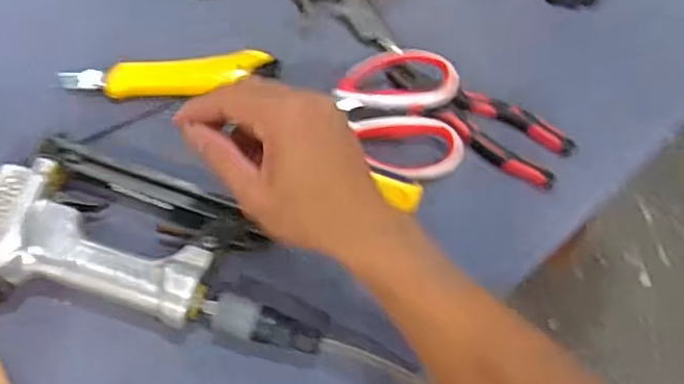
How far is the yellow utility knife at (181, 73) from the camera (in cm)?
52.4
